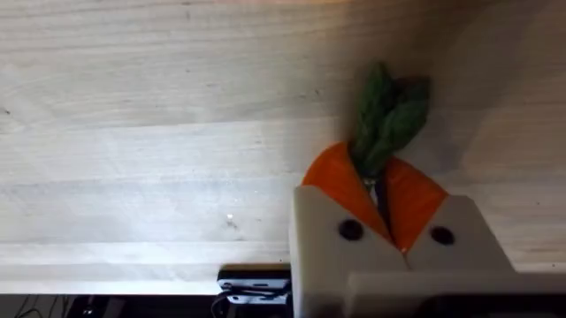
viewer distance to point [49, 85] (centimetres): 17
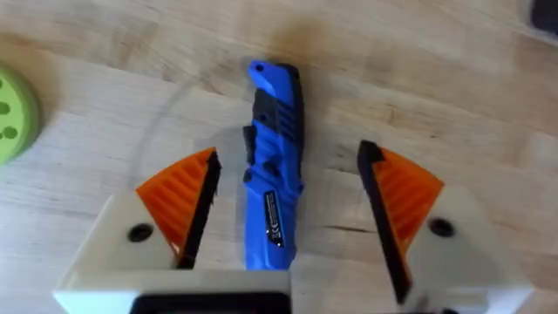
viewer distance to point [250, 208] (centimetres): 28
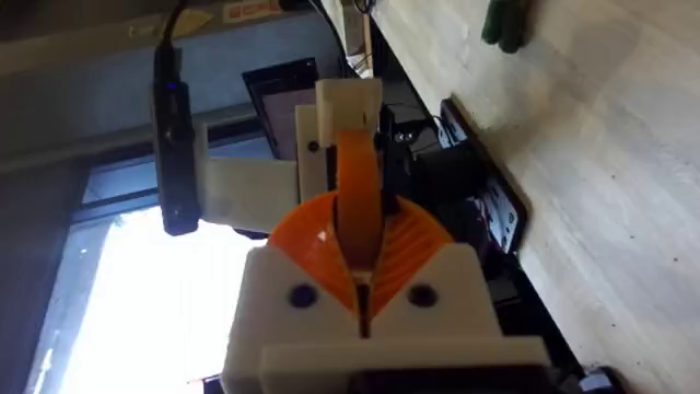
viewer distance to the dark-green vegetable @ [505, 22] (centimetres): 31
